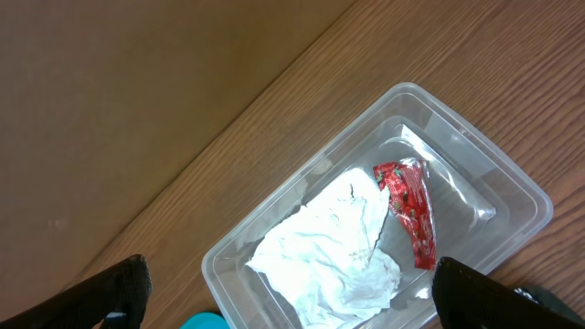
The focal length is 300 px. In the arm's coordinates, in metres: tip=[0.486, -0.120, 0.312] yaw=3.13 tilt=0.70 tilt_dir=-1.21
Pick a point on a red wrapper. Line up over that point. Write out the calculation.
Red wrapper: pixel (403, 175)
Spot straight below the gripper: (360, 240)
Offset right in the image ≈ 0.055 m
Offset up in the image ≈ 0.080 m
Image right, in the arm's axes = (cos(yaw), sin(yaw)) = (cos(3.13), sin(3.13)) = (-1.000, 0.012)
Image up, in the arm's axes = (-sin(yaw), cos(yaw)) = (-0.012, -1.000)
Move = offset right * image right + offset up * image up = 0.055 * (-1.000, 0.012) + 0.080 * (-0.012, -1.000) = (-0.056, -0.079) m
Target = tip + move = (0.486, -0.120) + (-0.056, -0.079) = (0.430, -0.199) m
Length of the move = sqrt((-0.056)^2 + (-0.079)^2) = 0.097 m
Already lined up (within 0.02 m)? 0.097 >= 0.02, so no
